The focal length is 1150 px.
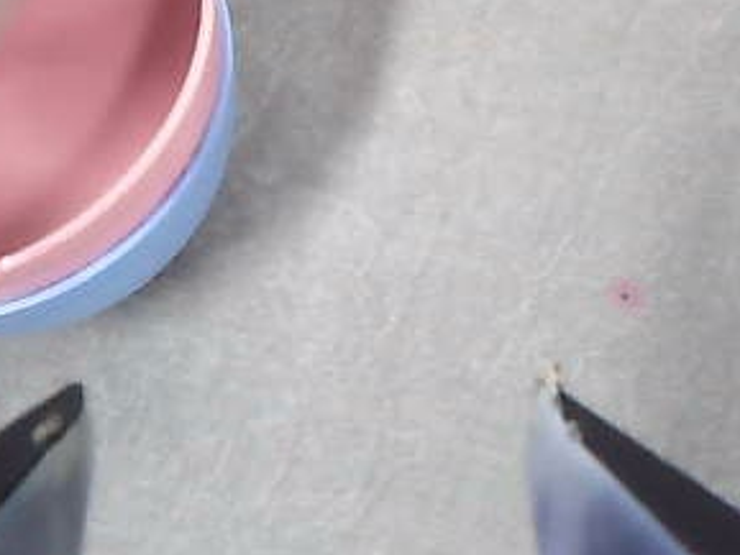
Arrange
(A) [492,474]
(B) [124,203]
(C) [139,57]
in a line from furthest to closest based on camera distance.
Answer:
(C) [139,57] → (A) [492,474] → (B) [124,203]

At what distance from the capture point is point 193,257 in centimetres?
37.2

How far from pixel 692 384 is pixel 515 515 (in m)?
0.063

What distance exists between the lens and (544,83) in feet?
1.247

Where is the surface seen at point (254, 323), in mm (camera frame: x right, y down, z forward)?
(-36, 14, 363)

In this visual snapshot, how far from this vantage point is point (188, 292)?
1.210 ft

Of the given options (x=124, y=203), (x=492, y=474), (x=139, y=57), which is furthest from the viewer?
(x=139, y=57)

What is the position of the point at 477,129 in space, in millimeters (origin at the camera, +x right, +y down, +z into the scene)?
(35, -49, 377)

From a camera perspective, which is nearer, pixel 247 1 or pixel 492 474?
pixel 492 474

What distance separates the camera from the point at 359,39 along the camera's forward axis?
0.394 m

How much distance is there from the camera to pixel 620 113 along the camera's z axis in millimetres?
373

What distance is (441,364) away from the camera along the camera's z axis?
1.153 ft

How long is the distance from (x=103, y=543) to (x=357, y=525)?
7.5 centimetres

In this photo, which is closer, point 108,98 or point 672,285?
point 672,285

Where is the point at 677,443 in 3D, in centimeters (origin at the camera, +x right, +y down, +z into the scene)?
(8.6, 4.7, 33.6)

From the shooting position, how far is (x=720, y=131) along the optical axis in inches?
14.42

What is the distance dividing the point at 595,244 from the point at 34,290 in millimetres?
173

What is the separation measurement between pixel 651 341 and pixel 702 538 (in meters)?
0.254

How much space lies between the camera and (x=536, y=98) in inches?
14.88

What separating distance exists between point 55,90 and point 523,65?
159 mm

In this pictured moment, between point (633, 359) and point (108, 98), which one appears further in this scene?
point (108, 98)

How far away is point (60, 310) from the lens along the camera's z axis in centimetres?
29.3

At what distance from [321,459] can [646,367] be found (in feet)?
0.324
